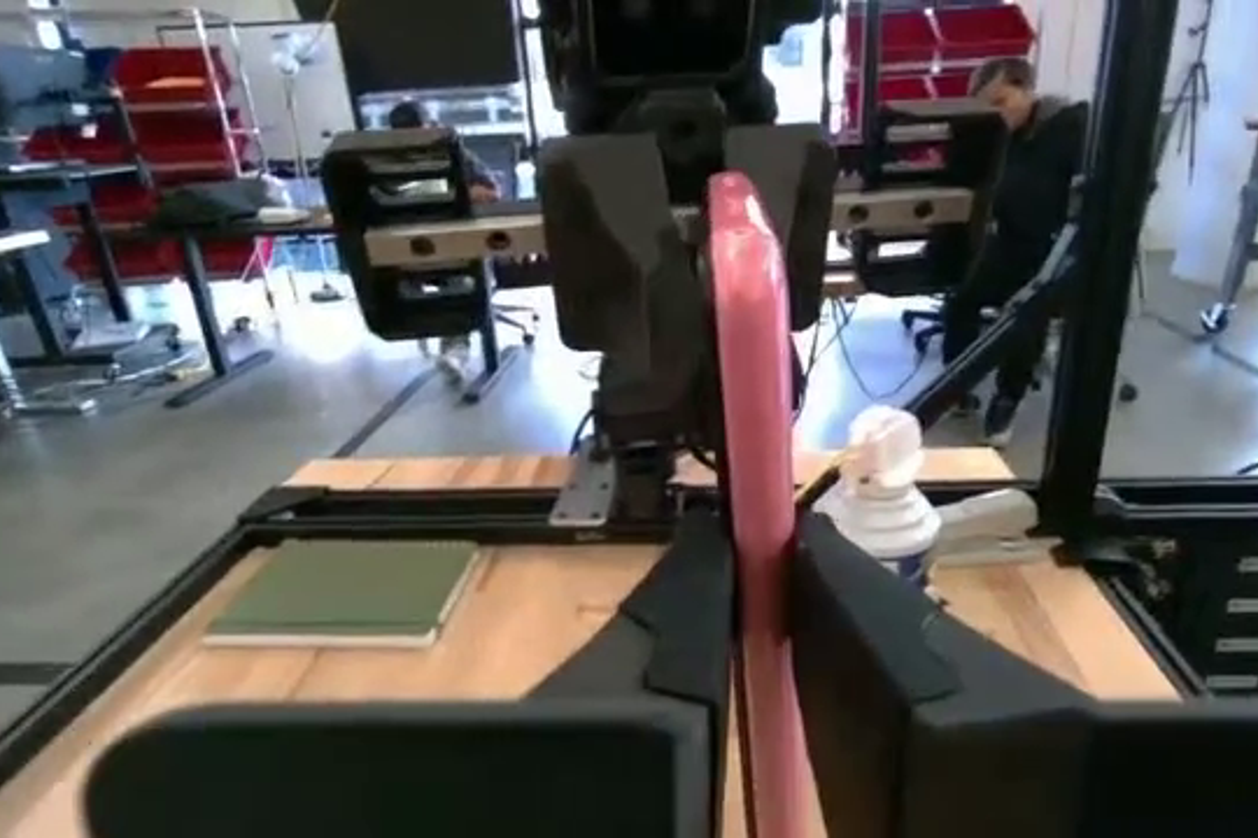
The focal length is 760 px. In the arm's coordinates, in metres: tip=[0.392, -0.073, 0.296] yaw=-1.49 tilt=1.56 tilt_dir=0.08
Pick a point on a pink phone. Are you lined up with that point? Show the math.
Pink phone: pixel (746, 443)
Going straight down, the gripper lands at: (763, 557)
Offset right in the picture ≈ -0.003 m
Offset up in the picture ≈ -0.008 m, after correcting for the viewing angle (in raw pixels, the point is above the landing spot)
Picture right, in the arm's axes = (cos(yaw), sin(yaw)) = (cos(-1.49), sin(-1.49)) = (0.081, -0.997)
Picture up, in the arm's axes = (-sin(yaw), cos(yaw)) = (0.997, 0.081)
Move = offset right * picture right + offset up * picture up = -0.003 * (0.081, -0.997) + (-0.008) * (0.997, 0.081) = (-0.008, 0.002) m
Target = tip + move = (0.392, -0.073) + (-0.008, 0.002) = (0.384, -0.071) m
Length of the move = sqrt((-0.008)^2 + 0.002^2) = 0.008 m
Lined up (within 0.02 m)? 0.008 < 0.02, so yes
